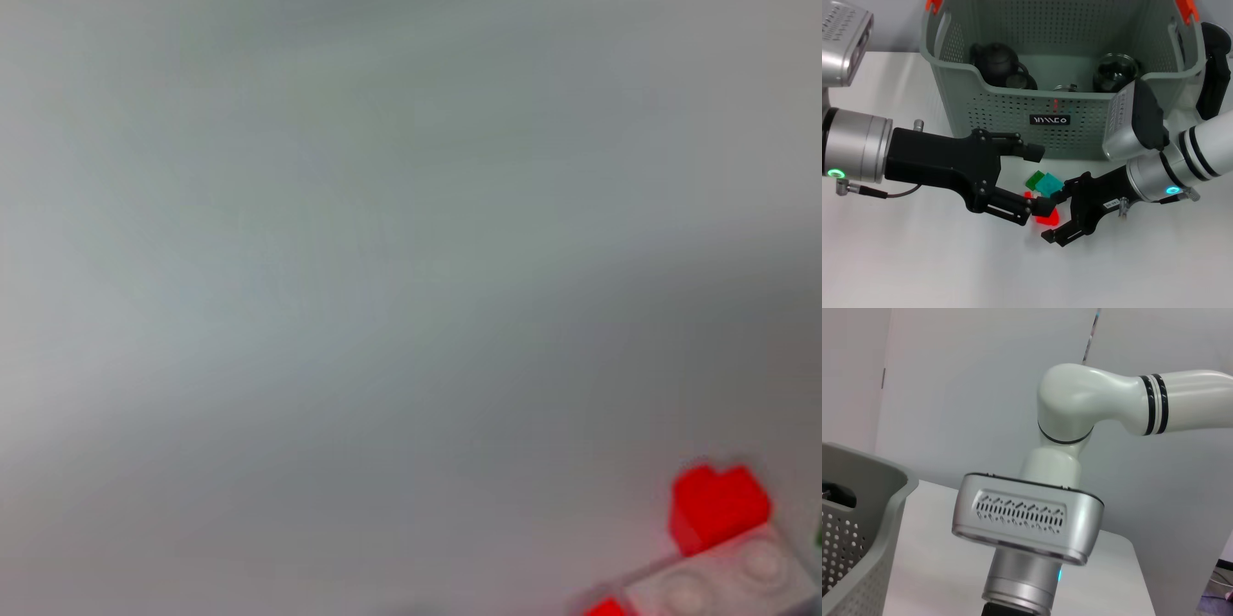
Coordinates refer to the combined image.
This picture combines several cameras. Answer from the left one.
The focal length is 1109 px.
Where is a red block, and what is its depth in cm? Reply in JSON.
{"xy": [718, 503], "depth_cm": 21.4}
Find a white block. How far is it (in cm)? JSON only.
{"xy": [724, 581], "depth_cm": 21.1}
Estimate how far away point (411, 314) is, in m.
0.271
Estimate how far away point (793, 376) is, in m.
0.242
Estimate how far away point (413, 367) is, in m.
0.261
